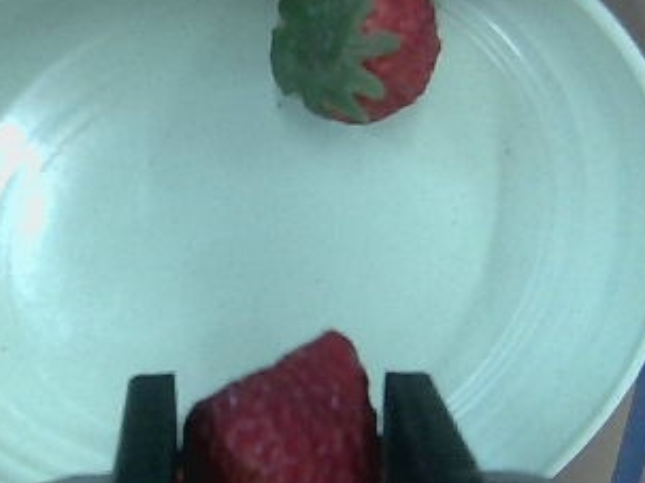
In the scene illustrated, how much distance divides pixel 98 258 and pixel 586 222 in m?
0.111

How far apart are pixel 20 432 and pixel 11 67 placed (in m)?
0.100

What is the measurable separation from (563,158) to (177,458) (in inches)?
4.94

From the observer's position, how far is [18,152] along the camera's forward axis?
19.8 centimetres

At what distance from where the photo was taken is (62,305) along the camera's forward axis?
0.739 feet

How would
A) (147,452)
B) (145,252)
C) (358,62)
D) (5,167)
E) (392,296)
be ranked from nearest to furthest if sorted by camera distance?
(147,452) → (358,62) → (5,167) → (145,252) → (392,296)

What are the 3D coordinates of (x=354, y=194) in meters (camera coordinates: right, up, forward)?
(0.007, 0.011, 0.228)

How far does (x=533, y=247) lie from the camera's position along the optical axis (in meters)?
0.242

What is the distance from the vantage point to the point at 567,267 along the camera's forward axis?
24.3 cm

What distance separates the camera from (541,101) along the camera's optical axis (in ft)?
0.705

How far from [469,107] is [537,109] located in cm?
1.4

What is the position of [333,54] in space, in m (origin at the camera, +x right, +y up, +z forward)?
(0.002, 0.034, 0.179)

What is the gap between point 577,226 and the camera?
23.6 cm

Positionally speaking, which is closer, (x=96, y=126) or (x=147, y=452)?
(x=147, y=452)

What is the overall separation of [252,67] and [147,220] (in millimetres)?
43

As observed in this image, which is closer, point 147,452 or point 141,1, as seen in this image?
point 147,452

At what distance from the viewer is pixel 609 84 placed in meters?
0.207

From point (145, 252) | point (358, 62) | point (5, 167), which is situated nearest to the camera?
point (358, 62)

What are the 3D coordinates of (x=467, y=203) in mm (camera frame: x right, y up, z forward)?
(33, 9, 235)

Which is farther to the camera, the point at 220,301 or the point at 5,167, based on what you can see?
the point at 220,301

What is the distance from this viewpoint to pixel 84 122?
0.199m

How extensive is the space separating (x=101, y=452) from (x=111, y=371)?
1.03 inches

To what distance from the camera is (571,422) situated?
0.853 ft
